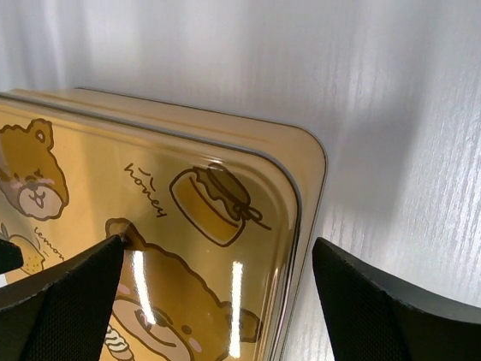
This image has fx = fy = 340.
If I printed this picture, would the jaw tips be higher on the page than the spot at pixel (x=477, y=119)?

No.

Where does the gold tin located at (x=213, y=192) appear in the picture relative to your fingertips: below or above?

Above.

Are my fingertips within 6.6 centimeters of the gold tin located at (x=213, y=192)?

Yes.

